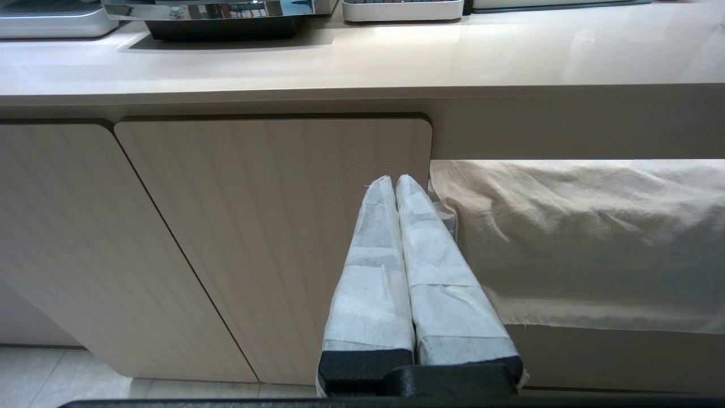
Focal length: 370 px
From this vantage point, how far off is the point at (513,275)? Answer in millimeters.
771

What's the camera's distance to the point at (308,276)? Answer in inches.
26.6

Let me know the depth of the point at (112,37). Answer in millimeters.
593

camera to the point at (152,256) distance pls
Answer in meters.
0.663

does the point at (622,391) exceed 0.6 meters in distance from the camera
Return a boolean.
true

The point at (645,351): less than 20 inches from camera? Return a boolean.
false

